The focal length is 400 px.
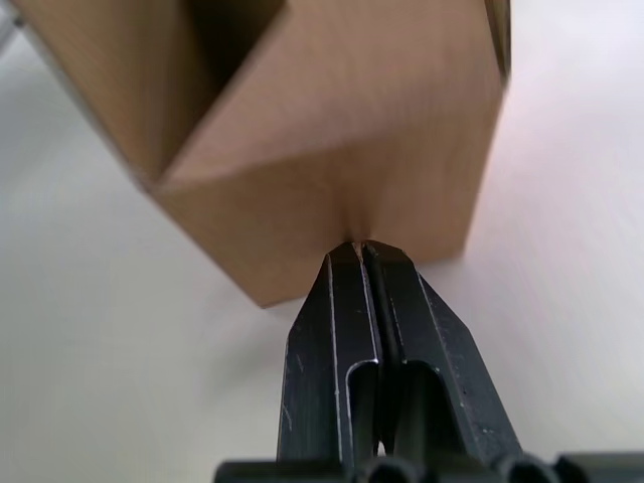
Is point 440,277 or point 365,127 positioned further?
point 440,277

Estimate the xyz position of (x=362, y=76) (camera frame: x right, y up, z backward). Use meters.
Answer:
(0.007, 0.029, -0.068)

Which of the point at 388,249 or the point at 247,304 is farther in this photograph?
the point at 247,304

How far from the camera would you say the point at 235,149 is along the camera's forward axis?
7.2 centimetres

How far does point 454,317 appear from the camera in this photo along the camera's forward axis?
6.7cm

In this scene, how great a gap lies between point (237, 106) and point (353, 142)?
2.2 cm

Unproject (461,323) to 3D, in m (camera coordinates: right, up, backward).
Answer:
(0.024, -0.014, -0.066)

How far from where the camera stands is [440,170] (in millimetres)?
81

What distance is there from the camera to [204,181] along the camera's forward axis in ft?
0.243

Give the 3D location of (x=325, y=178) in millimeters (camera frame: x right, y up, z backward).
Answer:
(1, 12, -79)

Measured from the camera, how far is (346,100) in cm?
7.0

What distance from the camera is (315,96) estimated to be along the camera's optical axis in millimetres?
69

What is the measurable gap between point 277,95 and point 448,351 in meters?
0.051

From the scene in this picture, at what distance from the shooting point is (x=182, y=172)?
7.3 centimetres

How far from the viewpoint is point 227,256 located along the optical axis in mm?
90

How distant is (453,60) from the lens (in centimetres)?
6.8

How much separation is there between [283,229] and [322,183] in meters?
0.015

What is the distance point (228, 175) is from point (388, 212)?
0.119 ft

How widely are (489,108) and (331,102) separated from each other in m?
0.030

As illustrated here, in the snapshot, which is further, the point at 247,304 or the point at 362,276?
the point at 247,304

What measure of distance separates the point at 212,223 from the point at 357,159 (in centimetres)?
3.2
